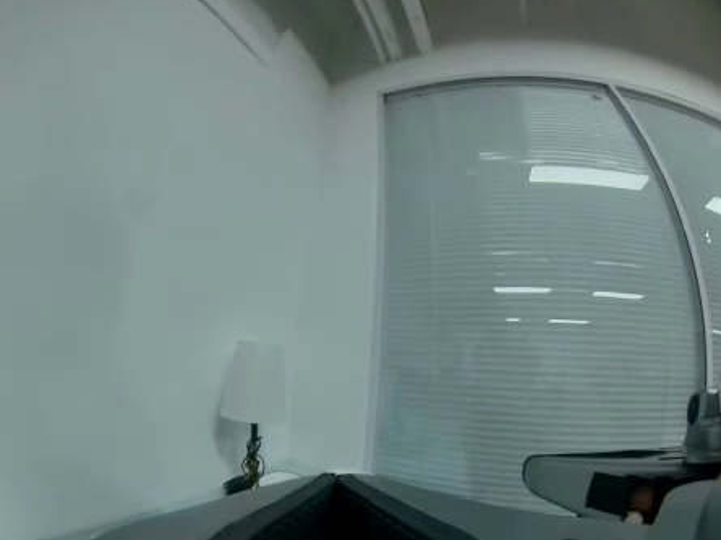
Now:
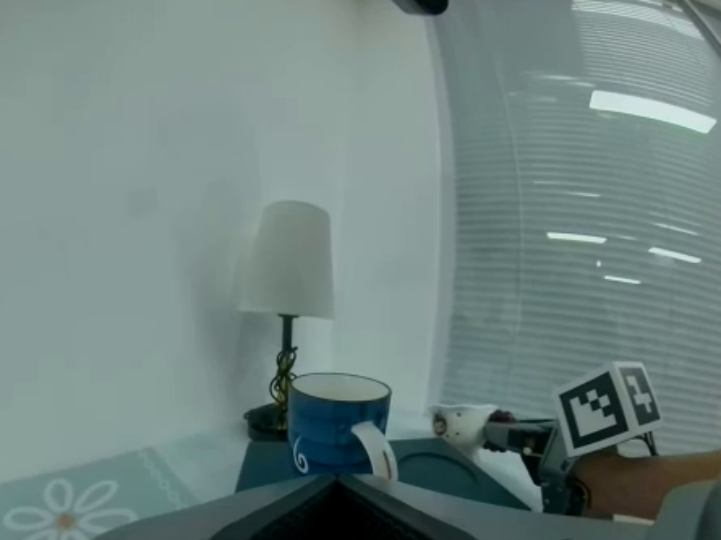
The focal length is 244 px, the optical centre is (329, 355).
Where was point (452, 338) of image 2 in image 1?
[379, 420]
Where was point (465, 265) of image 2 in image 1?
[388, 366]
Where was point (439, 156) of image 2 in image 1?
[373, 278]
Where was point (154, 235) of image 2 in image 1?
[162, 364]
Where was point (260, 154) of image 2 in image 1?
[234, 288]
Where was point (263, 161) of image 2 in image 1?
[237, 293]
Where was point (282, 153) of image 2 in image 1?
[252, 282]
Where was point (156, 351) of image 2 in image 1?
[163, 442]
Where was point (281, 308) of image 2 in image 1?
[248, 419]
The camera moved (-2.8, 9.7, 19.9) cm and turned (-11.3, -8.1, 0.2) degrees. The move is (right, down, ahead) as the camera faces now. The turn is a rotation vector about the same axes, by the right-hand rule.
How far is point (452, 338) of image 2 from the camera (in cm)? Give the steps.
Match in image 1: (379, 420)
Lens distortion: too large to triangulate
Estimated depth ≈ 53.4 cm
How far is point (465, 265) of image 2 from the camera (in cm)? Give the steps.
Match in image 1: (388, 366)
Lens distortion: too large to triangulate
Estimated depth ≈ 50.2 cm
